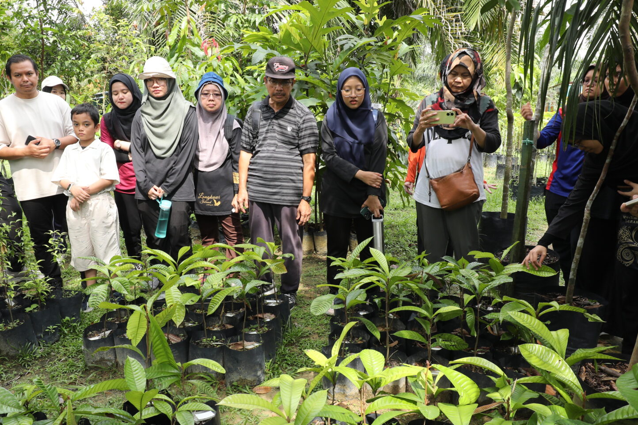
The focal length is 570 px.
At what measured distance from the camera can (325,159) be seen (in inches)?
152

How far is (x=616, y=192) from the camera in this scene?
3150mm

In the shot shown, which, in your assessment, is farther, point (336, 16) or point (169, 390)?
point (336, 16)

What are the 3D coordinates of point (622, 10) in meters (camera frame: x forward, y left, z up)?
(1.51, -0.76, 0.51)

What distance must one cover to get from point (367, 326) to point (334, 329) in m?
0.65

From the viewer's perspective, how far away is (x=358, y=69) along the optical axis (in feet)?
12.6

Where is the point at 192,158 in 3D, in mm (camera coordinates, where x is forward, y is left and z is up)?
(4129, 929, 388)

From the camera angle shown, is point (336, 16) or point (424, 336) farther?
point (336, 16)

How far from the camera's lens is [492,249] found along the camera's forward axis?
5.08m

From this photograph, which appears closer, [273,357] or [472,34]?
[273,357]

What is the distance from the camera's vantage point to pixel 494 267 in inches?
112

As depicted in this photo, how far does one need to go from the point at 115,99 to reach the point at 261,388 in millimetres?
2598

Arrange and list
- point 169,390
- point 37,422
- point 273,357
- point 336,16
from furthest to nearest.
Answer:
point 336,16 → point 273,357 → point 169,390 → point 37,422

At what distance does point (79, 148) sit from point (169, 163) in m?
0.63

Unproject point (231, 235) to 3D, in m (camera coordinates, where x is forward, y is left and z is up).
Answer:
(4.24, 0.66, -0.18)

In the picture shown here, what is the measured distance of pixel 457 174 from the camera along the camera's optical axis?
345 cm

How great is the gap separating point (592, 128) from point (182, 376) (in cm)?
236

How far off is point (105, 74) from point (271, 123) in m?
4.65

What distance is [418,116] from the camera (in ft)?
11.5

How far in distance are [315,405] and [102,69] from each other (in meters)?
7.08

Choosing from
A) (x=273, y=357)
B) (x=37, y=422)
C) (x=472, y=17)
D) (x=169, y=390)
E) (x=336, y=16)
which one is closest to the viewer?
(x=37, y=422)

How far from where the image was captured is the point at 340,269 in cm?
383

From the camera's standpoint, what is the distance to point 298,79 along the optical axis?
4309 millimetres
